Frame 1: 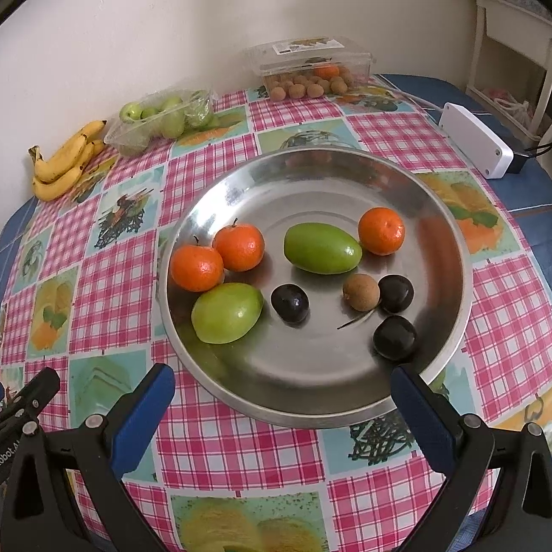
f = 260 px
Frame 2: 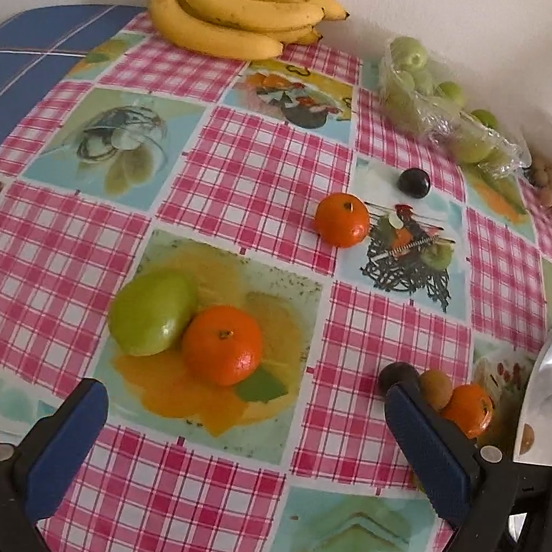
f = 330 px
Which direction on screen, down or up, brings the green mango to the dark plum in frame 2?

Up

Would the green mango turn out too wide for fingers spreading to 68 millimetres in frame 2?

Nope

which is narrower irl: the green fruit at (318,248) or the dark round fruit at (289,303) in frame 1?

The dark round fruit

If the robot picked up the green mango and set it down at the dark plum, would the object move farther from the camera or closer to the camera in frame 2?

Farther

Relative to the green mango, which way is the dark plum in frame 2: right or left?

Right

